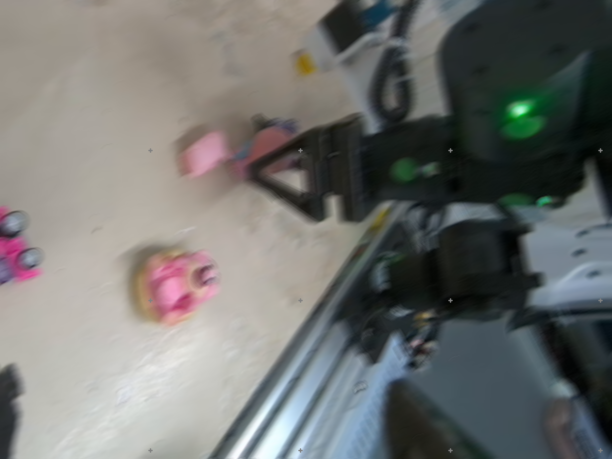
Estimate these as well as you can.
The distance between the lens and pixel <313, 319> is 42.3 cm.
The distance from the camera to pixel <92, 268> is 24.9 cm.
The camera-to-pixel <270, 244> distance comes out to 39.2 cm.
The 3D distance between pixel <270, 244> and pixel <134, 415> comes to 19.3 cm.
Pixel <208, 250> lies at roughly 33.1 cm from the camera.
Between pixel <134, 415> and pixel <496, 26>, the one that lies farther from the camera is pixel <134, 415>.
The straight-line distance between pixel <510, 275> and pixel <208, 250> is 27.4 cm.
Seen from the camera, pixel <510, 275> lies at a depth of 40.9 cm.
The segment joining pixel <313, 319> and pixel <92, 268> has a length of 24.2 cm.
